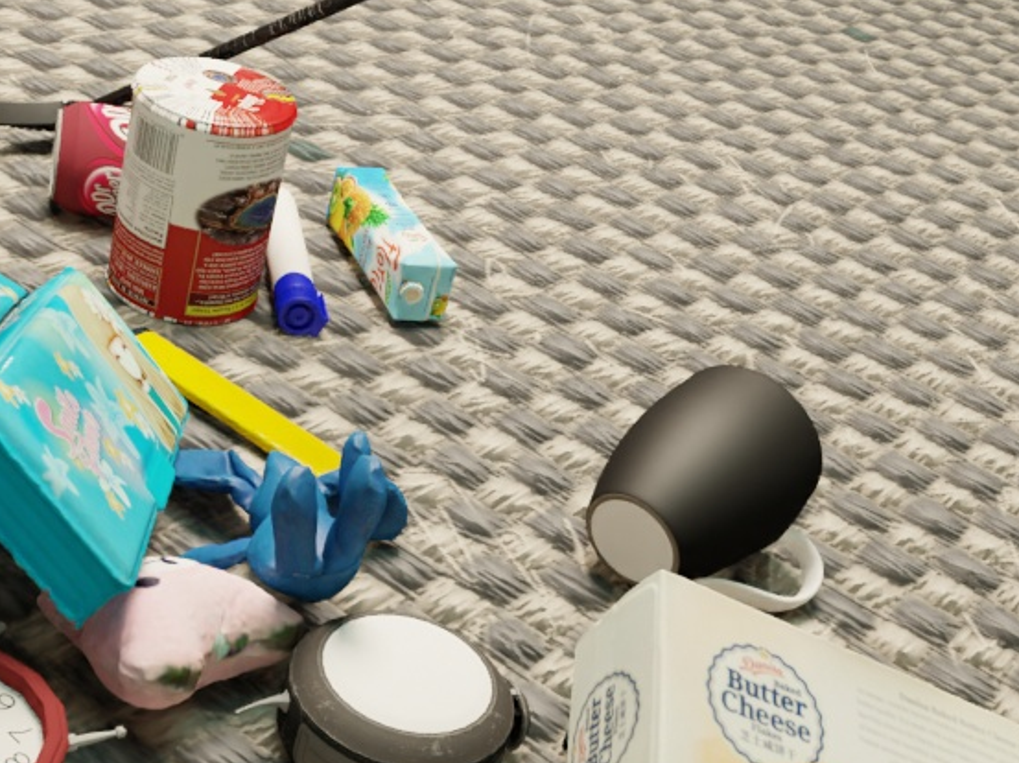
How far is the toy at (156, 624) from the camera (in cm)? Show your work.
Edge pixels: (40, 599), (302, 631)
Real span parallel to the image plane ≈ 10.5 cm
Span in the image = √((302 - 40)² + (631 - 599)²) = 264 px
Focal length ≈ 1690 px
Depth = focal length · real span / span in the image = 1690 · 10.5 / 264 = 67.2 cm
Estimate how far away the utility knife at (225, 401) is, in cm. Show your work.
Edge pixels: (137, 335), (337, 466)
Real span parallel to the image plane ≈ 11.8 cm
Span in the image = √((337 - 137)² + (466 - 335)²) = 239 px
Depth = focal length · real span / span in the image = 1690 · 11.8 / 239 = 83.4 cm
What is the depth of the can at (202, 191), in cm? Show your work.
Edge pixels: (224, 60), (167, 320)
Real span parallel to the image plane ≈ 14.3 cm
Span in the image = √((224 - 167)² + (320 - 60)²) = 266 px
Depth = focal length · real span / span in the image = 1690 · 14.3 / 266 = 90.9 cm
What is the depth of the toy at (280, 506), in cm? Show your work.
Edge pixels: (175, 484), (395, 484)
Real span parallel to the image plane ≈ 9.3 cm
Span in the image = 395 - 175 = 220 px
Depth = focal length · real span / span in the image = 1690 · 9.3 / 220 = 71.4 cm
